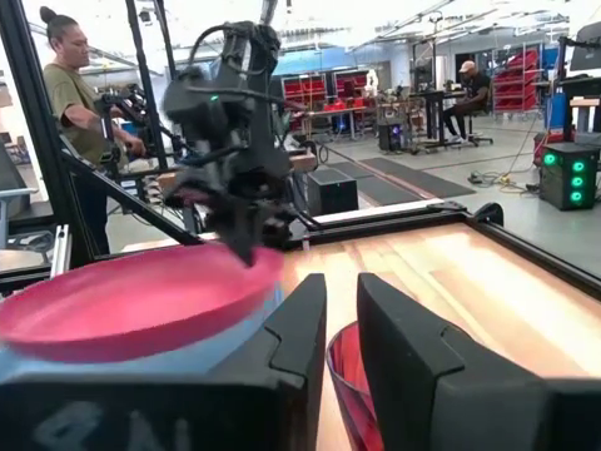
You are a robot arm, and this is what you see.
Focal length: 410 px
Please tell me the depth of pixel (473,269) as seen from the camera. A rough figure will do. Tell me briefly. From the lens, pixel (473,269) is about 0.6 m away.
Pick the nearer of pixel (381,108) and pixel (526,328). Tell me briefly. In the comparison between pixel (381,108) and pixel (526,328), the closer to the camera is pixel (526,328).
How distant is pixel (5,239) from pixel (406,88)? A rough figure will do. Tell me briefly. The straight-line distance between pixel (406,88) and pixel (5,239) is 4.8 m.
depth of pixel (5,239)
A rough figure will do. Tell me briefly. The camera sees pixel (5,239) at a depth of 2.7 m.
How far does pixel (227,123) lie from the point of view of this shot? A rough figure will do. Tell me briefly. The estimated depth of pixel (227,123) from the camera is 0.4 m.
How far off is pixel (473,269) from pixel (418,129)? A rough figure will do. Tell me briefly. As the crow flies, pixel (418,129) to pixel (473,269) is 5.5 m.
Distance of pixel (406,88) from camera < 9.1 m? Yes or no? yes
